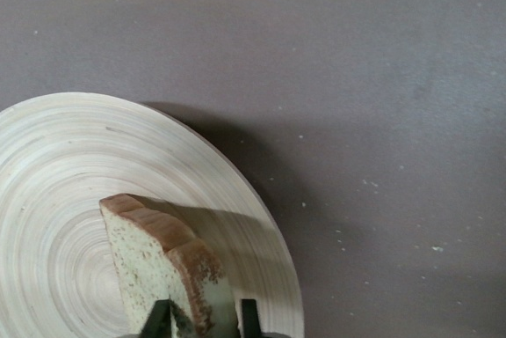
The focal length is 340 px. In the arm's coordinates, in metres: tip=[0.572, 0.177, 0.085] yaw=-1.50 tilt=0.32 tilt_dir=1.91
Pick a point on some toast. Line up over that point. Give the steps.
Toast: pixel (162, 263)
Going straight down, the gripper lands at: (204, 318)
Offset right in the image: about -0.014 m
Offset up in the image: about 0.031 m
Image right, in the arm's axes = (cos(yaw), sin(yaw)) = (cos(-1.50), sin(-1.50)) = (0.071, -0.997)
Image up, in the arm's axes = (-sin(yaw), cos(yaw)) = (0.997, 0.071)
Move = offset right * image right + offset up * image up = -0.014 * (0.071, -0.997) + 0.031 * (0.997, 0.071) = (0.030, 0.016) m
Target = tip + move = (0.572, 0.177) + (0.030, 0.016) = (0.602, 0.193) m
Distance to move = sqrt(0.030^2 + 0.016^2) = 0.034 m
Lined up already (within 0.02 m)? 0.034 >= 0.02, so no
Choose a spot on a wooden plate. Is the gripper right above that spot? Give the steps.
Wooden plate: pixel (32, 210)
Going straight down, the gripper lands at: (204, 318)
Offset right in the image: about -0.167 m
Offset up in the image: about 0.027 m
Image right, in the arm's axes = (cos(yaw), sin(yaw)) = (cos(-1.50), sin(-1.50)) = (0.071, -0.997)
Image up, in the arm's axes = (-sin(yaw), cos(yaw)) = (0.997, 0.071)
Move = offset right * image right + offset up * image up = -0.167 * (0.071, -0.997) + 0.027 * (0.997, 0.071) = (0.015, 0.168) m
Target = tip + move = (0.572, 0.177) + (0.015, 0.168) = (0.587, 0.345) m
Distance to move = sqrt(0.015^2 + 0.168^2) = 0.169 m
Lined up (within 0.02 m)? 0.169 >= 0.02, so no
